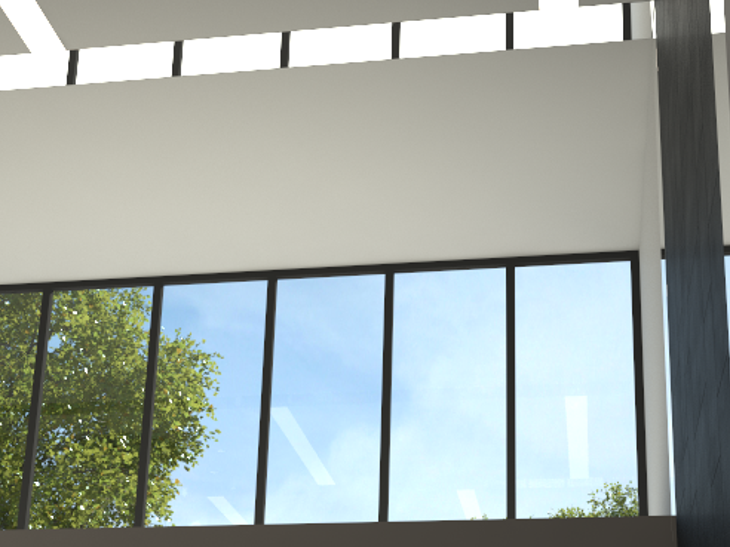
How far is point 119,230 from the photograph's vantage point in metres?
9.11

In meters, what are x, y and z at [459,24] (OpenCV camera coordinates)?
(0.50, -1.27, 7.07)

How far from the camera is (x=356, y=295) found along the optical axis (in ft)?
30.7

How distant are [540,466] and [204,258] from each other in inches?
113

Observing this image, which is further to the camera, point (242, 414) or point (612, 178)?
point (242, 414)

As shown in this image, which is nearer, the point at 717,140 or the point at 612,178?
the point at 717,140

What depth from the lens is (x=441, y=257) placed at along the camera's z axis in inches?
366

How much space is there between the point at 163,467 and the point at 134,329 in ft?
3.70

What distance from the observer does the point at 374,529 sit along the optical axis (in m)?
6.11

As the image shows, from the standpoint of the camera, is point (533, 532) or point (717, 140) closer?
point (717, 140)

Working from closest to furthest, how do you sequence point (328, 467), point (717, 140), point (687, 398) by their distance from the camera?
point (717, 140) < point (687, 398) < point (328, 467)

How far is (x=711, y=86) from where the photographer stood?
3921 mm

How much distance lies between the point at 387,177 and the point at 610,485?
8.13 feet

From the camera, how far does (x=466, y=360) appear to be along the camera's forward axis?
8974 mm

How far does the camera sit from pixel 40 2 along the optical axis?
7.03 meters

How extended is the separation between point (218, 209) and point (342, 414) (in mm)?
1614

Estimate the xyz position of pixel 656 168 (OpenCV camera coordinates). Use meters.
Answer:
(1.51, -0.53, 6.83)

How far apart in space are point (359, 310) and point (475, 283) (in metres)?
0.85

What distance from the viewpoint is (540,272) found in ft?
30.2

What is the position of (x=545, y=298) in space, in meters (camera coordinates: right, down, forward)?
(1.26, 0.18, 9.09)

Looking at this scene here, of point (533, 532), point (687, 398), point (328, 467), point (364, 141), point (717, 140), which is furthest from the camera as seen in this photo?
point (328, 467)

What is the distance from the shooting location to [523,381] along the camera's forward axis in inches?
348

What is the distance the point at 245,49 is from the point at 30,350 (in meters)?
3.44
